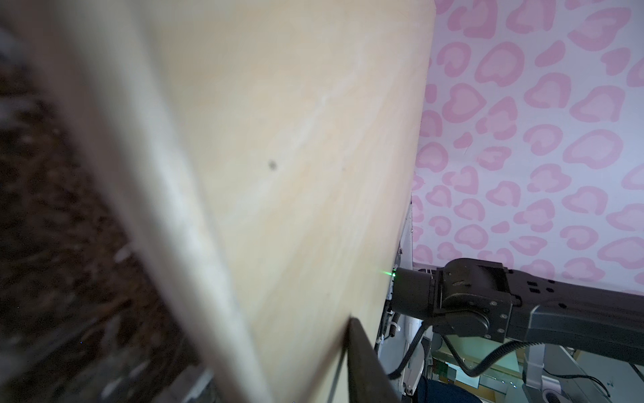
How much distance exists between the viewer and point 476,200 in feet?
1.786

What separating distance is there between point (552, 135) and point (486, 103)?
0.131 meters

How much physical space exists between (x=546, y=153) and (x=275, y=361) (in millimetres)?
625

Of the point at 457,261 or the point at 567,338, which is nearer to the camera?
the point at 567,338

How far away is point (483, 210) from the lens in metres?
0.548

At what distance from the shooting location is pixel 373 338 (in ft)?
0.683

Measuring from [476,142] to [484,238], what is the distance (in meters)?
0.242

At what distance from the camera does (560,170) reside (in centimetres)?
45.1

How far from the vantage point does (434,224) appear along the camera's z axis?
620 millimetres

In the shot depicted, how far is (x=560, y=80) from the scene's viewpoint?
0.400 m

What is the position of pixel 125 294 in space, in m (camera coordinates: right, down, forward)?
(-0.053, 0.024, 0.063)

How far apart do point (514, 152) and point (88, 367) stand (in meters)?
0.646

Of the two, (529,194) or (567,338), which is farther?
(529,194)

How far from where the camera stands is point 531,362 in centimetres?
56.7

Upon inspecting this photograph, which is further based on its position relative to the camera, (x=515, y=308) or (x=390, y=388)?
(x=515, y=308)

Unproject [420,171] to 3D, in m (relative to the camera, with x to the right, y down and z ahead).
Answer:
(0.269, -0.070, 0.572)

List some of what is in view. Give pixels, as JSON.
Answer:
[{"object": "board", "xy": [296, 139]}]

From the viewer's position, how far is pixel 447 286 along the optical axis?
28.6 cm
